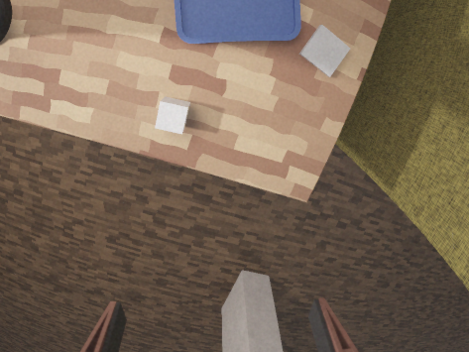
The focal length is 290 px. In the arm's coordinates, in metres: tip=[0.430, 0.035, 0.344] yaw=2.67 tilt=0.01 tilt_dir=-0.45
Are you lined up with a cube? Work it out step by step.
Cube: at (173, 115)
Going straight down, the gripper lands at: (216, 125)
Error right in the picture ≈ -0.048 m
Error up in the picture ≈ 0.022 m
Picture right, in the arm's axes = (cos(yaw), sin(yaw)) = (cos(2.67), sin(2.67)) = (-0.891, 0.454)
Picture up, in the arm's axes = (-sin(yaw), cos(yaw)) = (-0.454, -0.891)
Move = error right × picture right + error up × picture up = -0.048 × (-0.891, 0.454) + 0.022 × (-0.454, -0.891) = (0.033, -0.041) m
New position = tip + move = (0.430, 0.035) + (0.033, -0.041) = (0.463, -0.006) m
Length of the move = √(0.033² + (-0.041)²) = 0.053 m
Lined up (within 0.02 m)? 0.053 ≥ 0.02, so no
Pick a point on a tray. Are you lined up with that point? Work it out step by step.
Tray: at (236, 0)
Going straight down, the gripper lands at: (216, 125)
Error right in the picture ≈ 0.026 m
Error up in the picture ≈ 0.157 m
Picture right, in the arm's axes = (cos(yaw), sin(yaw)) = (cos(2.67), sin(2.67)) = (-0.891, 0.454)
Picture up, in the arm's axes = (-sin(yaw), cos(yaw)) = (-0.454, -0.891)
Move = error right × picture right + error up × picture up = 0.026 × (-0.891, 0.454) + 0.157 × (-0.454, -0.891) = (-0.094, -0.128) m
New position = tip + move = (0.430, 0.035) + (-0.094, -0.128) = (0.336, -0.093) m
Length of the move = √((-0.094)² + (-0.128)²) = 0.159 m
Lined up (within 0.02 m)? 0.159 ≥ 0.02, so no
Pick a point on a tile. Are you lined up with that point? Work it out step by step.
Tile: at (324, 51)
Going straight down, the gripper lands at: (216, 125)
Error right in the picture ≈ 0.133 m
Error up in the picture ≈ 0.099 m
Picture right, in the arm's axes = (cos(yaw), sin(yaw)) = (cos(2.67), sin(2.67)) = (-0.891, 0.454)
Picture up, in the arm's axes = (-sin(yaw), cos(yaw)) = (-0.454, -0.891)
Move = error right × picture right + error up × picture up = 0.133 × (-0.891, 0.454) + 0.099 × (-0.454, -0.891) = (-0.163, -0.028) m
New position = tip + move = (0.430, 0.035) + (-0.163, -0.028) = (0.267, 0.007) m
Length of the move = √((-0.163)² + (-0.028)²) = 0.165 m
Lined up (within 0.02 m)? 0.165 ≥ 0.02, so no
